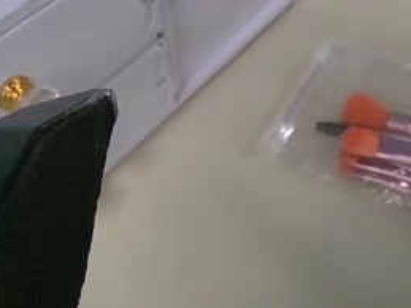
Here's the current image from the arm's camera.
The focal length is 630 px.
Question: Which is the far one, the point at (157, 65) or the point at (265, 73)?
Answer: the point at (265, 73)

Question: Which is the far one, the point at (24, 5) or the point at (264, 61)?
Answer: the point at (264, 61)

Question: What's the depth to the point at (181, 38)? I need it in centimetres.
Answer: 31.1 cm

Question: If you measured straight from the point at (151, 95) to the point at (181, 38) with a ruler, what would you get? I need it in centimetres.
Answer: 3.2 cm

